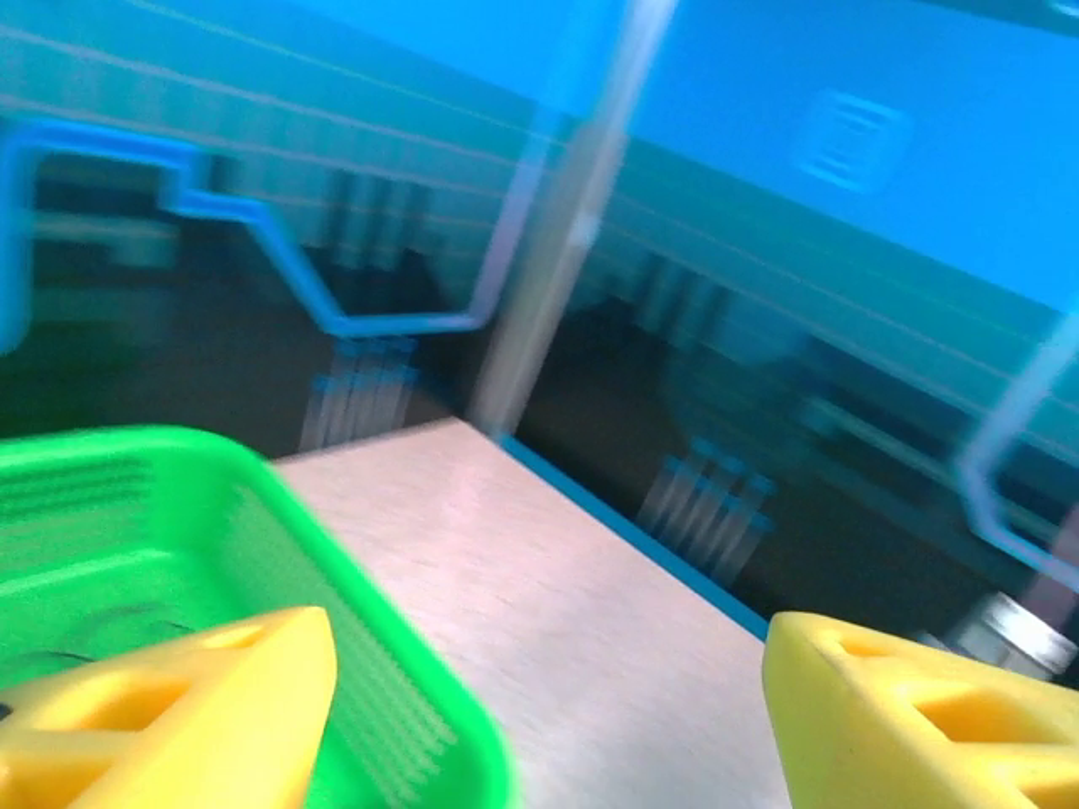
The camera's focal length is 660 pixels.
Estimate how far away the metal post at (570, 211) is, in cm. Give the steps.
Actual span ≈ 6.7 cm
Endpoints: (546, 203), (598, 222)
Span in pixels = √((598 - 546)² + (222 - 203)²) = 55 px
Depth = focal length × actual span / span in pixels = 660 × 6.7 / 55 = 80.4 cm
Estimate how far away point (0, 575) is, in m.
0.422
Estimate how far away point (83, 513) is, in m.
0.451
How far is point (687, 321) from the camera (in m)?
0.742
